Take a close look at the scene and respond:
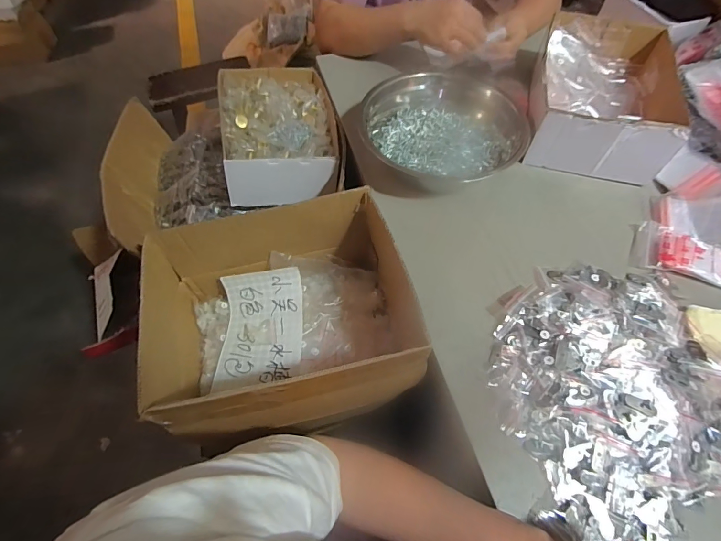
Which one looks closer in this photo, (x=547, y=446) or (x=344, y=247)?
(x=547, y=446)

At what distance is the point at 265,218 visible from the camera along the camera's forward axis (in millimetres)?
534

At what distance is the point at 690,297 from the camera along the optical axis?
0.50 m

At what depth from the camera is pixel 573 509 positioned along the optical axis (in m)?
0.37

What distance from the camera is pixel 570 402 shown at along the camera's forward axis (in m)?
0.40

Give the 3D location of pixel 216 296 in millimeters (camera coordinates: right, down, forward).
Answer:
(-241, 43, 633)

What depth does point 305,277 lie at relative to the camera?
65.7cm

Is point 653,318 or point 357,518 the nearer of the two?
point 357,518

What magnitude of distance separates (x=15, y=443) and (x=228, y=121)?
3.987 feet

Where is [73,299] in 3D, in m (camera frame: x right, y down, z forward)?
(-1.174, 0.120, 1.547)

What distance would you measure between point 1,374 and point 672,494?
1925 millimetres

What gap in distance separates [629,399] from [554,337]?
0.298ft

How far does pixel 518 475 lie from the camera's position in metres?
0.39

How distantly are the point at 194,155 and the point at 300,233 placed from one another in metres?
0.34

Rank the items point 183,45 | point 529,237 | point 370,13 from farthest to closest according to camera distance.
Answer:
point 183,45 > point 370,13 > point 529,237

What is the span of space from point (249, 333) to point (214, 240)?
153 mm

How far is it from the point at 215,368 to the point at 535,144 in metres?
0.59

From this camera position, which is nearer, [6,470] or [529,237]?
[529,237]

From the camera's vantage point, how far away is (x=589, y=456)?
38.2 cm

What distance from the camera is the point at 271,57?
2042mm

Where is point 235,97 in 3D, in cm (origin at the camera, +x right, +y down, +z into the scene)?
(-23.8, -32.8, 72.0)

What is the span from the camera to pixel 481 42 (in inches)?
25.69

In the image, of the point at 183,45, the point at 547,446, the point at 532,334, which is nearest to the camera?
the point at 547,446
